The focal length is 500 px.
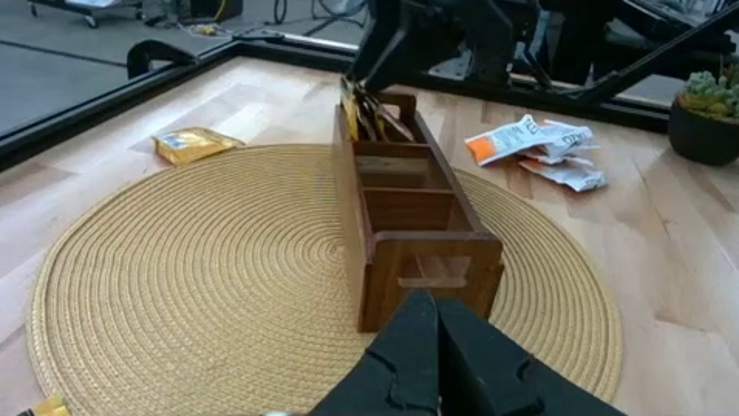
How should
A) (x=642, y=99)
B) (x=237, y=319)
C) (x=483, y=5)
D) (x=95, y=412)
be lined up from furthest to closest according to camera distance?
(x=642, y=99) → (x=483, y=5) → (x=237, y=319) → (x=95, y=412)

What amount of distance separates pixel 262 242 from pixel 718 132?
53.3cm

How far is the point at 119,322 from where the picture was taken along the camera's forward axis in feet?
0.900

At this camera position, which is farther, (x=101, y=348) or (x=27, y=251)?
(x=27, y=251)

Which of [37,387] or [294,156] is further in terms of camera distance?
[294,156]

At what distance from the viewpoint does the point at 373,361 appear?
72 mm

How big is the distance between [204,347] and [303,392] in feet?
0.198

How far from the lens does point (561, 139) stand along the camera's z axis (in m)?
0.519

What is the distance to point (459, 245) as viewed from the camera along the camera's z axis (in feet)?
0.831

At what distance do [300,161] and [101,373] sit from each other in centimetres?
26.5

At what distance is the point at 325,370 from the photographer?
25.9 centimetres

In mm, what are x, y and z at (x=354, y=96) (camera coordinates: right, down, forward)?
(-12, -92, 420)

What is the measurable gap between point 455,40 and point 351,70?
96mm

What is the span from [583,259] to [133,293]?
314mm

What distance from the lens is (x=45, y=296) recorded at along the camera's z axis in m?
0.288

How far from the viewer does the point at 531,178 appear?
504mm

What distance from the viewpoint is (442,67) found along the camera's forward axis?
0.738 metres

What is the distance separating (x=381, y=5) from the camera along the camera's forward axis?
0.437m

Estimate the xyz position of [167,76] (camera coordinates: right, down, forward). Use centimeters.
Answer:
(-23.7, -15.4, 60.6)

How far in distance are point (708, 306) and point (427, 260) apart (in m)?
0.232

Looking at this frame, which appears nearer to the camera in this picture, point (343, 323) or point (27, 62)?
point (343, 323)

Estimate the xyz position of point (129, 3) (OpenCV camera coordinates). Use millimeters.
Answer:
(-1725, -1465, 3720)

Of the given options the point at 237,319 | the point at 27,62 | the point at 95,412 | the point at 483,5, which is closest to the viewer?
the point at 95,412
